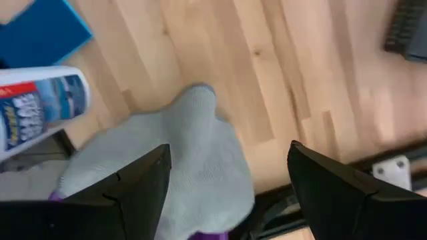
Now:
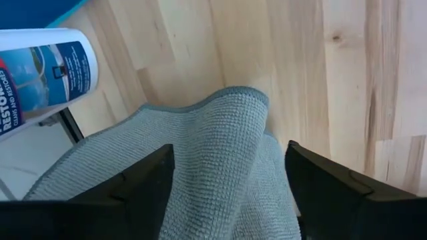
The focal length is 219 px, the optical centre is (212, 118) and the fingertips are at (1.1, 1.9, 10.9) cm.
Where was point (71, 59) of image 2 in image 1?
[74, 86]
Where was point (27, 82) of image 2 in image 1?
[49, 101]
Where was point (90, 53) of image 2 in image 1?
[85, 83]
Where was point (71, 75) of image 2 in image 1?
[74, 98]
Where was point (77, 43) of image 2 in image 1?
[76, 75]
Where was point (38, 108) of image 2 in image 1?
[54, 121]
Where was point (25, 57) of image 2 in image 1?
[47, 85]
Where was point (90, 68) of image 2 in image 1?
[85, 93]
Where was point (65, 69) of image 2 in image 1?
[71, 93]
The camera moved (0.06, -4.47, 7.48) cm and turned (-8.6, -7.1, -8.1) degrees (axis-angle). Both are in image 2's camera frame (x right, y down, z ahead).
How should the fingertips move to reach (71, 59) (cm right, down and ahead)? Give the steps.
Same point in image 1: (74, 86)
Lens distortion: small
Corrected for the turn = (74, 86) rotated by (8.6, 7.1, 8.1) degrees = (113, 38)
Parallax in x = 113 − 71 = 42 px
Pixels from centre = 113 − 212 = -99 px
Depth = (focal length × move right − pixels from centre × move ahead) ÷ parallax = (219 × 0.06 − (-99) × 7.48) ÷ 42 = (13.14 − (-740.52)) ÷ 42 = 753.66 ÷ 42 = 17.9 cm
Right of the camera = (x − centre x) × depth ÷ focal length = (71 − 212) × 17.9 ÷ 219 = -11.5 cm
Down from the camera = (y − centre y) × depth ÷ focal length = (59 − 118) × 17.9 ÷ 219 = -4.8 cm
Offset = (right, down, depth) − fingertips = (-11.5, -4.8, 17.9) − (1.1, 1.9, 10.9) = (-12.6, -6.7, 7.0) cm
If I closed now, would that point be between the fingertips? no
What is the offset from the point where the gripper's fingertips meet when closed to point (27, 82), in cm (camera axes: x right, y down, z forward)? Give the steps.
Same point in image 1: (49, 101)
Lens distortion: small
Corrected for the turn = (49, 101) rotated by (8.6, 7.1, 8.1) degrees = (90, 50)
Parallax in x = 90 − 27 = 63 px
Pixels from centre = 90 − 212 = -122 px
Depth = (focal length × move right − pixels from centre × move ahead) ÷ parallax = (219 × 0.06 − (-122) × 7.48) ÷ 63 = (13.14 − (-912.56)) ÷ 63 = 925.7 ÷ 63 = 14.7 cm
Right of the camera ≈ -12.6 cm
Down from the camera ≈ -2.5 cm
Offset = (right, down, depth) − fingertips = (-12.6, -2.5, 14.7) − (1.1, 1.9, 10.9) = (-13.7, -4.4, 3.8) cm
If I closed now, would that point be between the fingertips? no
